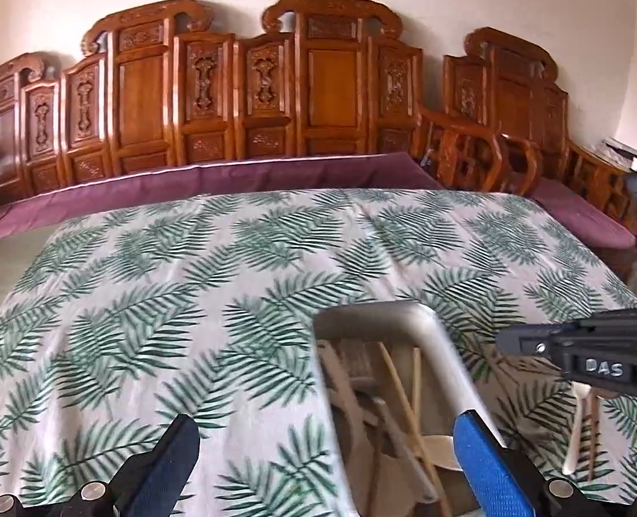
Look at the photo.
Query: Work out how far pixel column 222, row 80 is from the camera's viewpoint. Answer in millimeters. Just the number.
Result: 1158
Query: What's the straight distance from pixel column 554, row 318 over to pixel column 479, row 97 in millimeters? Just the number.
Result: 1234
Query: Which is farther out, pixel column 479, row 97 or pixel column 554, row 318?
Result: pixel column 479, row 97
